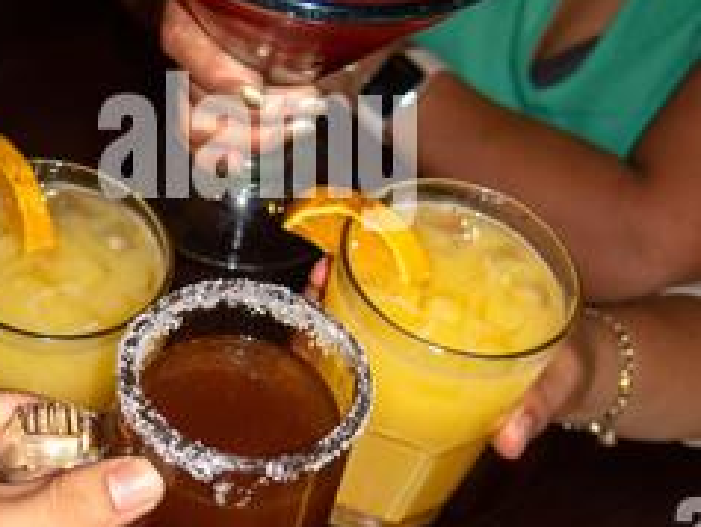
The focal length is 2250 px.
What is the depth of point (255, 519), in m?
0.673
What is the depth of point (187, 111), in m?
0.935
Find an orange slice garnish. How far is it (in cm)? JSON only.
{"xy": [371, 238], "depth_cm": 76.9}
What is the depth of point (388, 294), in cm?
77.3
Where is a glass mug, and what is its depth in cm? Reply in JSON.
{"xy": [214, 495], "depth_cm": 66.3}
